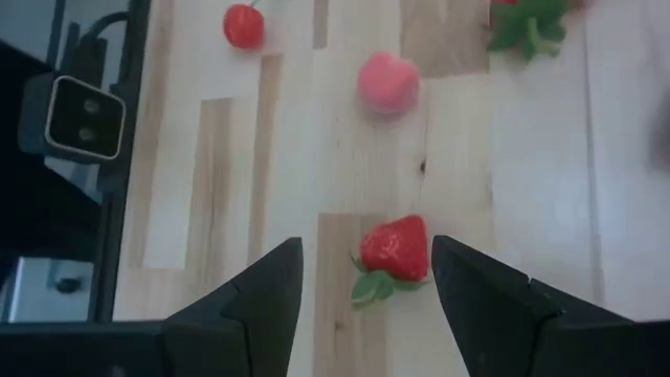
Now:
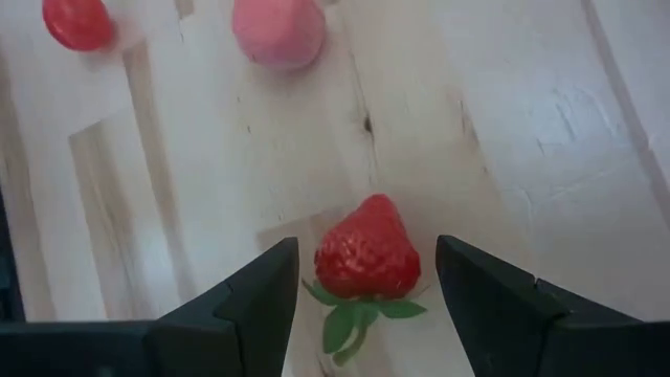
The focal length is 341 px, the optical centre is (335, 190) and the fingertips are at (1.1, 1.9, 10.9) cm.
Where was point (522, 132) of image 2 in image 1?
[524, 205]
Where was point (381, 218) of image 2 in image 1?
[414, 230]
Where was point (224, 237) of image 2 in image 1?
[296, 210]
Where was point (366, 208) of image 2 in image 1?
[407, 221]
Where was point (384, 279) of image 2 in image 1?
[407, 267]
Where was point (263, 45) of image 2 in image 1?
[374, 96]
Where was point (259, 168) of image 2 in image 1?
[336, 171]
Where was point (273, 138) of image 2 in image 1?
[354, 154]
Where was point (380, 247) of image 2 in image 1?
[410, 248]
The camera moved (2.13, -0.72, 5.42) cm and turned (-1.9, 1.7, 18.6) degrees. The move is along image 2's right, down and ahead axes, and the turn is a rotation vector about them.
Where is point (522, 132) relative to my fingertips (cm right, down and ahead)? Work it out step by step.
Match in image 1: (524, 205)
Lens distortion: small
Corrected for the turn = (524, 205) rotated by (1.9, -1.7, -18.6) degrees = (505, 135)
Shift in x = 505 - 522 = -17 px
Pixels from centre = 505 - 335 = 170 px
Depth = (focal length × move right - pixels from centre × move ahead) / shift = (341 × 2.13 - 170 × 5.42) / (-17) = (726.33 - 921.4) / (-17) = -195.07 / (-17) = 11.5 cm
Right of the camera = (x - centre x) × depth / focal length = (522 - 335) × 11.5 / 341 = 6.3 cm
Down from the camera = (y - centre y) × depth / focal length = (132 - 190) × 11.5 / 341 = -2.0 cm
Offset = (right, down, depth) - fingertips = (6.3, -2.0, 11.5) - (1.1, 1.9, 10.9) = (5.2, -3.9, 0.6) cm
Between the fingers? no
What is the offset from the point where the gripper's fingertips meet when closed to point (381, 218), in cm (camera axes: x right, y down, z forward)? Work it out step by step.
Match in image 1: (414, 230)
Lens distortion: small
Corrected for the turn = (414, 230) rotated by (1.9, -1.7, -18.6) degrees = (410, 193)
Shift in x = 410 - 381 = 29 px
Pixels from centre = 410 - 335 = 75 px
Depth = (focal length × move right - pixels from centre × move ahead) / shift = (341 × 2.13 - 75 × 5.42) / 29 = (726.33 - 406.5) / 29 = 319.83 / 29 = 11.0 cm
Right of the camera = (x - centre x) × depth / focal length = (381 - 335) × 11.0 / 341 = 1.5 cm
Down from the camera = (y - centre y) × depth / focal length = (218 - 190) × 11.0 / 341 = 0.9 cm
Offset = (right, down, depth) - fingertips = (1.5, 0.9, 11.0) - (1.1, 1.9, 10.9) = (0.4, -1.0, 0.1) cm
Between the fingers? yes
